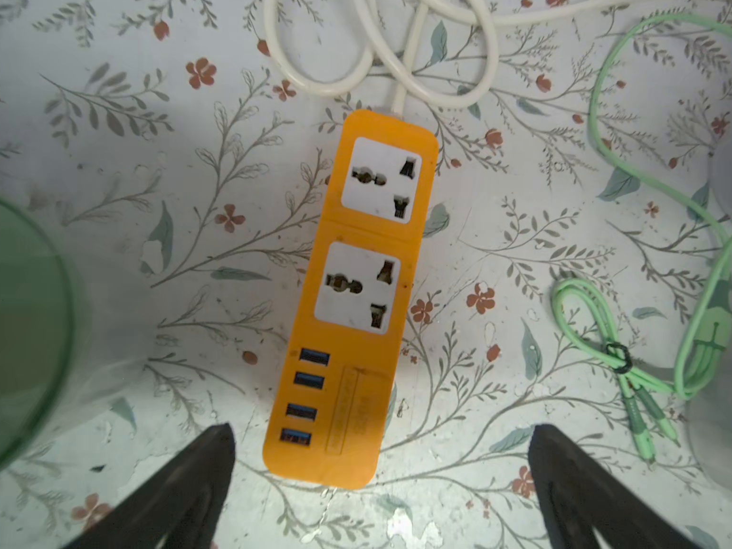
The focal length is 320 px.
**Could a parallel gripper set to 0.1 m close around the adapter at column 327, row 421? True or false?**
True.

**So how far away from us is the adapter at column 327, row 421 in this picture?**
13.1 cm.

